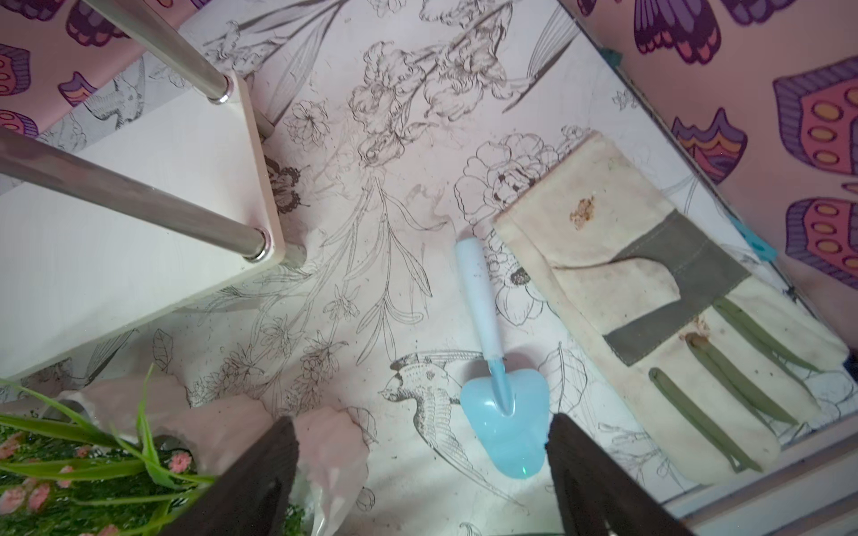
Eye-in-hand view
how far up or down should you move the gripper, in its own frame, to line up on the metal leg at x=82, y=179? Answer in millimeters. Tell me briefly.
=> The metal leg at x=82, y=179 is 56 mm up.
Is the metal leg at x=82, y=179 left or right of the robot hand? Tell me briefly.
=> Left, judging by the image.
